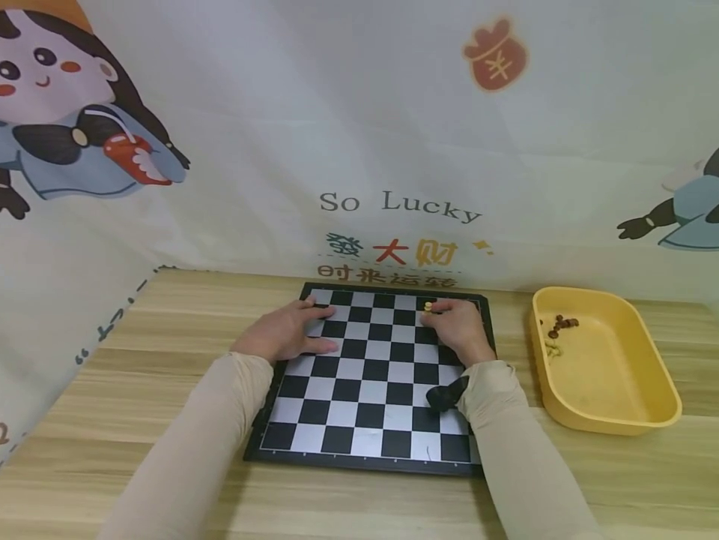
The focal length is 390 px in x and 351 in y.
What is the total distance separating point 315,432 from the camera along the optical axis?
48.2cm

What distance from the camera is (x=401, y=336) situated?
589mm

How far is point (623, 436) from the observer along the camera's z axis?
471 mm

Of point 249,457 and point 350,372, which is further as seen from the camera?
point 350,372

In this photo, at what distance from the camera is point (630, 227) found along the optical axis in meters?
0.476

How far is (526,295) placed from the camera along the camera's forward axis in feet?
2.212

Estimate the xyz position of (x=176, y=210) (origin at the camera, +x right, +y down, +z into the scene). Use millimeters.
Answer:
(-273, -99, 614)

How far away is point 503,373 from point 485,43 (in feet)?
1.229

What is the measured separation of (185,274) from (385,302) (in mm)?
372

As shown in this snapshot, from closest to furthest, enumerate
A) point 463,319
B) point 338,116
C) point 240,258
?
point 338,116, point 463,319, point 240,258

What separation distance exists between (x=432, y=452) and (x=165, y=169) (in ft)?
1.743

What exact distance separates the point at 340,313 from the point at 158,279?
339mm

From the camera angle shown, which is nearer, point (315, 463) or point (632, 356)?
point (315, 463)

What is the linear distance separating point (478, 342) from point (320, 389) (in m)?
0.221

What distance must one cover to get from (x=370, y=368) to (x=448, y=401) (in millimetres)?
126

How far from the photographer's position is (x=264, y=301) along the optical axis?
68.2 cm

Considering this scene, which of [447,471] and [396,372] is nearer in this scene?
[447,471]

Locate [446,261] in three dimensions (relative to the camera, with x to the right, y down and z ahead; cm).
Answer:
(13.9, -1.4, 60.5)

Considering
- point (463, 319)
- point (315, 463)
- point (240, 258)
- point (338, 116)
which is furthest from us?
point (240, 258)

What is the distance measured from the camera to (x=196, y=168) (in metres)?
0.524

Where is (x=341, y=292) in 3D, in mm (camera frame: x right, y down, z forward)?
(-30, 43, 664)

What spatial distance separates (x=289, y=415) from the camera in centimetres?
49.9

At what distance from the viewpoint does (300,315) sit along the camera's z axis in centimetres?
54.6
